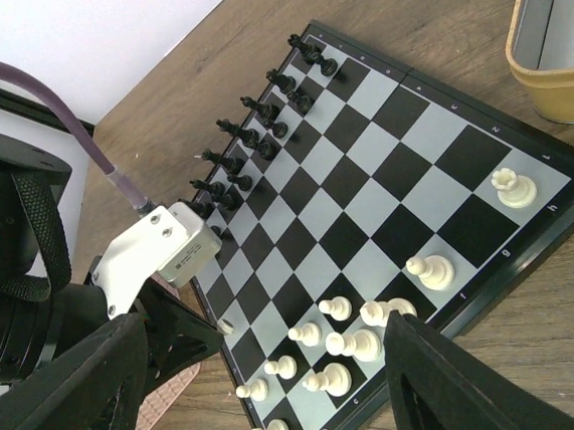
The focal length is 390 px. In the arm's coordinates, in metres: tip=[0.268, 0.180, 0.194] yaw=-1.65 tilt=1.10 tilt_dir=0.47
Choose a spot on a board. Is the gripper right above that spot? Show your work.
Board: pixel (375, 182)
Where the gripper would land: (507, 359)
Gap right in the picture ≈ -0.051 m
Gap up in the picture ≈ 0.116 m
Picture right, in the arm's axes = (cos(yaw), sin(yaw)) = (cos(-1.65), sin(-1.65)) = (-0.079, -0.997)
Picture up, in the arm's axes = (-sin(yaw), cos(yaw)) = (0.997, -0.079)
Move = gap right × picture right + gap up × picture up = -0.051 × (-0.079, -0.997) + 0.116 × (0.997, -0.079) = (0.120, 0.042) m
Target = tip + move = (0.268, 0.180) + (0.120, 0.042) = (0.388, 0.222) m
Length of the move = √(0.120² + 0.042²) = 0.127 m
Lined up (within 0.02 m)? 0.127 ≥ 0.02, so no
